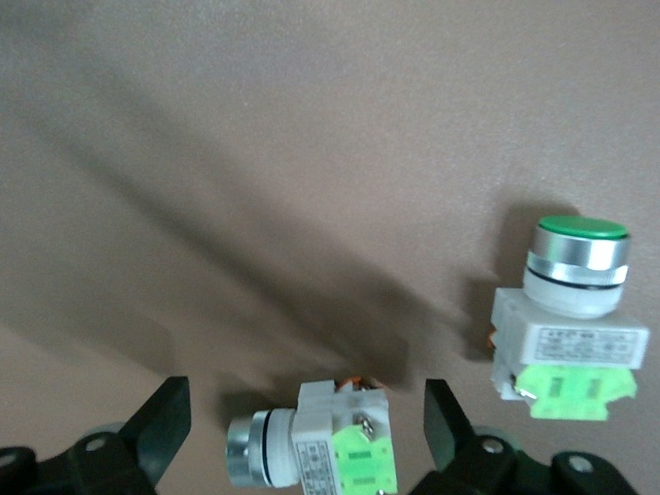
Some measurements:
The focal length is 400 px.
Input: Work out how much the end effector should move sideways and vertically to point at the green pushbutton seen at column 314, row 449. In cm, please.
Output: 0.4 cm to the right / 0.5 cm down
